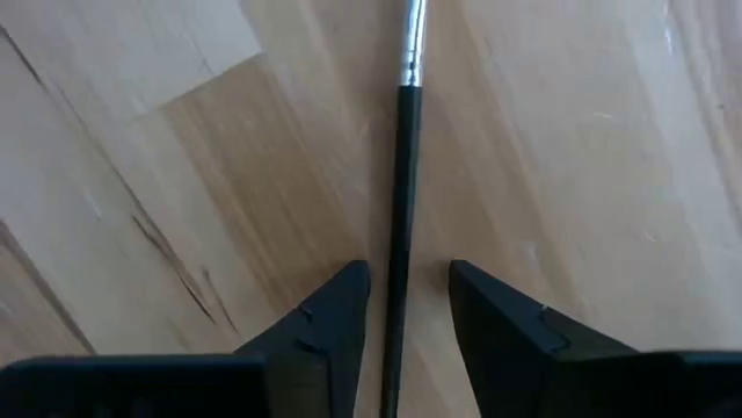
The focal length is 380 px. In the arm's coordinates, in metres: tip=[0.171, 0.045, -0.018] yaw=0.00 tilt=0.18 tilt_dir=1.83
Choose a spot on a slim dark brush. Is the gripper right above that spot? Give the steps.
Slim dark brush: pixel (404, 174)
Going straight down, the gripper lands at: (414, 273)
Offset right in the picture ~ -0.003 m
Offset up in the picture ~ 0.029 m
Picture right, in the arm's axes = (cos(yaw), sin(yaw)) = (cos(0.00), sin(0.00)) = (1.000, 0.000)
Picture up, in the arm's axes = (-sin(yaw), cos(yaw)) = (0.000, 1.000)
Move = offset right * picture right + offset up * picture up = -0.003 * (1.000, 0.000) + 0.029 * (0.000, 1.000) = (-0.003, 0.029) m
Target = tip + move = (0.171, 0.045) + (-0.003, 0.029) = (0.168, 0.074) m
Length of the move = sqrt((-0.003)**2 + 0.029**2) = 0.029 m
Lined up (within 0.02 m)? 0.029 >= 0.02, so no
